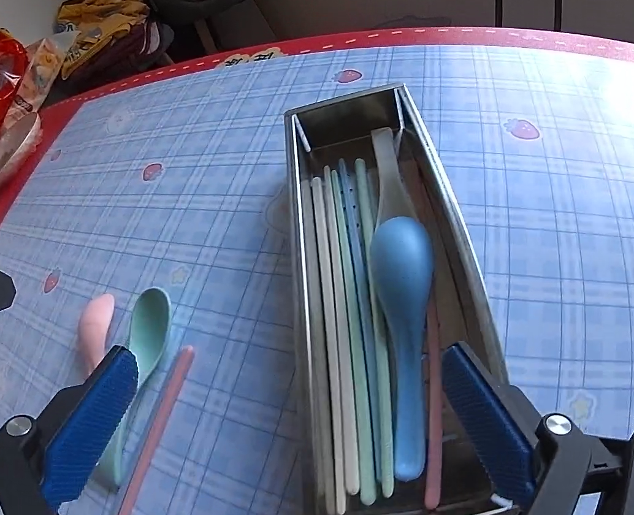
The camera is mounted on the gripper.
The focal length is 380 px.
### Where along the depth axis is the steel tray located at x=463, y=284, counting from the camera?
18 cm

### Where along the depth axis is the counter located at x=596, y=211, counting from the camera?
21 cm

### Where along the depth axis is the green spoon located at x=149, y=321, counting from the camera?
24 cm

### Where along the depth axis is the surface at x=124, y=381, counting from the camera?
10 cm

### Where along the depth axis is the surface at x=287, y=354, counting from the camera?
22 cm

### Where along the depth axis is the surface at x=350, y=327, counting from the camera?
22 cm

